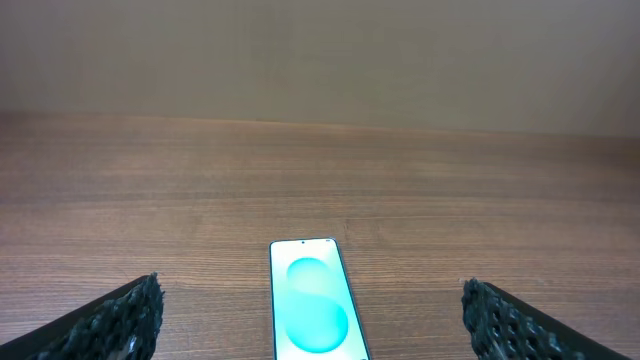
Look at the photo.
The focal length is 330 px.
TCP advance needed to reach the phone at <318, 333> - 4.0 in
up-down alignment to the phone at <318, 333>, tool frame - 5.7 in down
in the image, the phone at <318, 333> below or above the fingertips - below
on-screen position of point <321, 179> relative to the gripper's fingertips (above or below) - above
